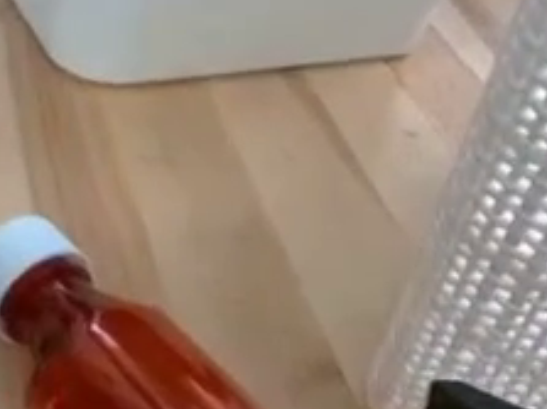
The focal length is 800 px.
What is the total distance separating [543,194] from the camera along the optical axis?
152 mm

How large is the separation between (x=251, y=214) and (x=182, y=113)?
0.058 metres

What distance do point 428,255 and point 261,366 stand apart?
2.51 inches

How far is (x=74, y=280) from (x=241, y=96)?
15.0 centimetres

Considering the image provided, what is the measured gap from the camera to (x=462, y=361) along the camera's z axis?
6.98 inches

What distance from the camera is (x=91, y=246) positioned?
0.240m

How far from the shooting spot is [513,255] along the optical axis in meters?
0.160

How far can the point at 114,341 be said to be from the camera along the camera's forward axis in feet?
0.575

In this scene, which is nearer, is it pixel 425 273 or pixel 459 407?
pixel 459 407

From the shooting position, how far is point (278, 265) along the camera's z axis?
255 mm

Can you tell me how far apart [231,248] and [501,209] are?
113 millimetres

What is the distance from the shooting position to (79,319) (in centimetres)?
17.9

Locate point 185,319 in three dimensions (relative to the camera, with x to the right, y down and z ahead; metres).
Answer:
(-0.025, 0.033, 0.226)

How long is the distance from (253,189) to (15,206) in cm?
8.2

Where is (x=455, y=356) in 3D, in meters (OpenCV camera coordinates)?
(0.038, 0.033, 0.178)

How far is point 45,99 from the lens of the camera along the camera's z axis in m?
0.292

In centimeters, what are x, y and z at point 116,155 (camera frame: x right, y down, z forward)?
(-5.5, -1.7, 27.7)

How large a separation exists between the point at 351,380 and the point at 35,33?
0.616 feet

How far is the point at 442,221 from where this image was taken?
175 mm
